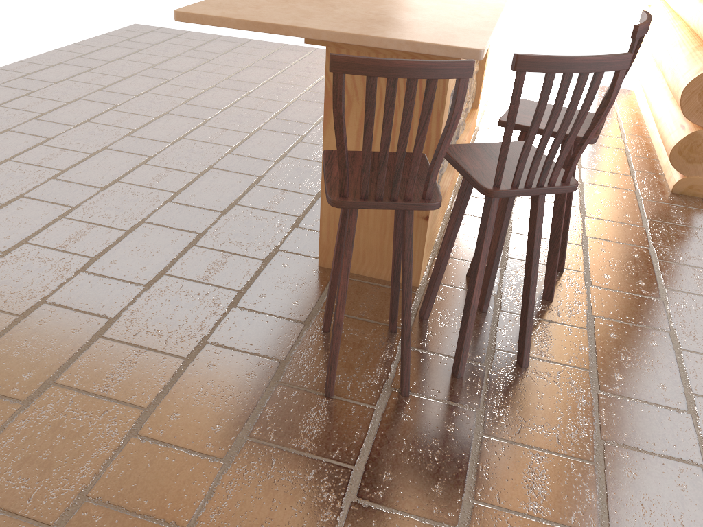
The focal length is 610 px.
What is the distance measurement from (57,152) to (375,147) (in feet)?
8.48

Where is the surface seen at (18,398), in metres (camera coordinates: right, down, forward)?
(-1.25, 0.51, 2.30)

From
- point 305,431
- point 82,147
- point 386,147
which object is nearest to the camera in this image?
point 386,147

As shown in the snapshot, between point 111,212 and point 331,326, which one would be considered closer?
point 331,326

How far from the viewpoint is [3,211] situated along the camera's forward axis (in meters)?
3.47

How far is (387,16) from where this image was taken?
97.9 inches

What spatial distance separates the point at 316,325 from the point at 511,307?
38.3 inches

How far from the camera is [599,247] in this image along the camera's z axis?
3529 mm

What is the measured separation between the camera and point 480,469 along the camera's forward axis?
2147mm

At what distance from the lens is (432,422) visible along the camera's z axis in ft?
7.61

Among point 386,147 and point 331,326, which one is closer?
point 386,147

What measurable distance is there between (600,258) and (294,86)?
137 inches

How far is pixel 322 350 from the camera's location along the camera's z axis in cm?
263

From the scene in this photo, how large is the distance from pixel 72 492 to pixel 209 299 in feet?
3.61

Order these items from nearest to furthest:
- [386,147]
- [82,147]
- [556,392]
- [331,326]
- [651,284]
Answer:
1. [386,147]
2. [556,392]
3. [331,326]
4. [651,284]
5. [82,147]

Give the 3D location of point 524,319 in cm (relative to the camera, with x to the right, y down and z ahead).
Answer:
(72, 23, 251)

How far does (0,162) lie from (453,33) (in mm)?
3209

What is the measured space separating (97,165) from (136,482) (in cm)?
265

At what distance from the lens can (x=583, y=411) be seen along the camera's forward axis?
2.41 meters

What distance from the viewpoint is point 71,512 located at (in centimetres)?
191

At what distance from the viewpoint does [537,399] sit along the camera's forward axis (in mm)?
2457

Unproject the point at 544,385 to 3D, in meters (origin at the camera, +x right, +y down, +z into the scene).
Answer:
(0.80, 0.51, 2.52)

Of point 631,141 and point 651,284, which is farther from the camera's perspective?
point 631,141
